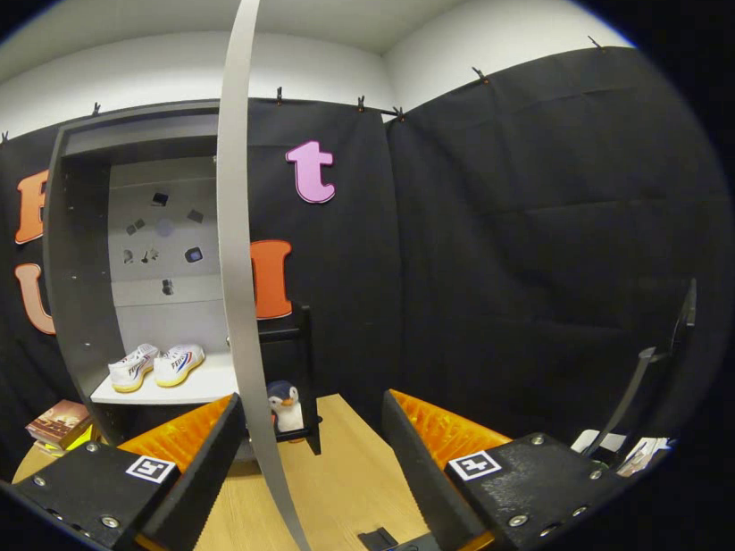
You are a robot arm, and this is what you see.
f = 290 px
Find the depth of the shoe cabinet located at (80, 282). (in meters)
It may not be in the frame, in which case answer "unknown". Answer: approximately 0.376 m
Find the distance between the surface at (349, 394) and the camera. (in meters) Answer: approximately 1.125 m
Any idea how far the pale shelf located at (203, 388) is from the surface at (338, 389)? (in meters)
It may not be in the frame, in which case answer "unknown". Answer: approximately 0.734 m
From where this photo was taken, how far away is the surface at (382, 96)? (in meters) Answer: approximately 1.575 m
